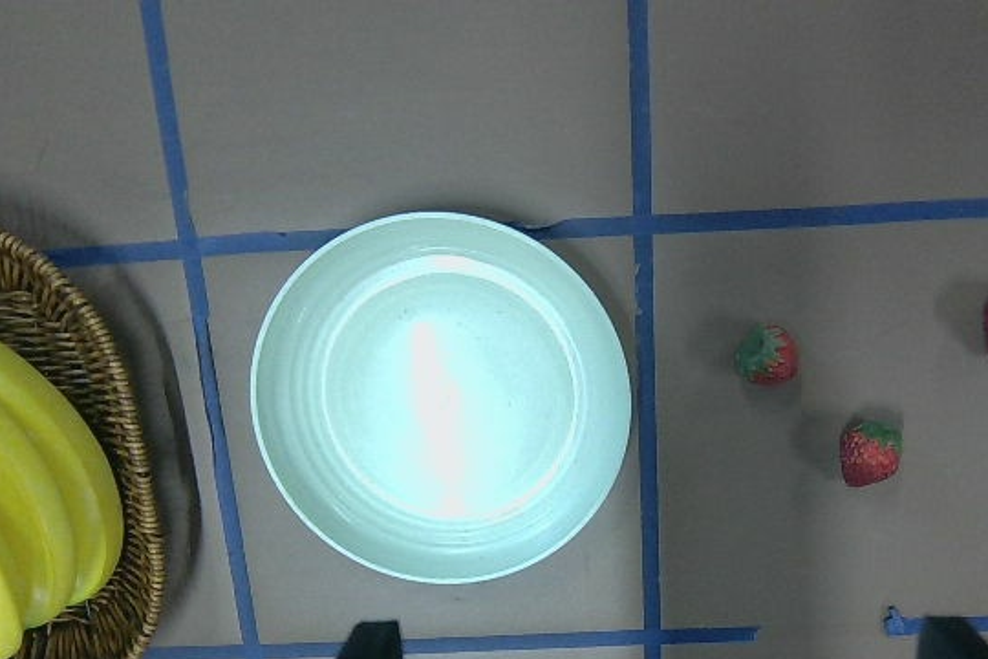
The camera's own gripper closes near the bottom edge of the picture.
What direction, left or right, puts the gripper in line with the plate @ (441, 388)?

left

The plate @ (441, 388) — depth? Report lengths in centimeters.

46.0 cm

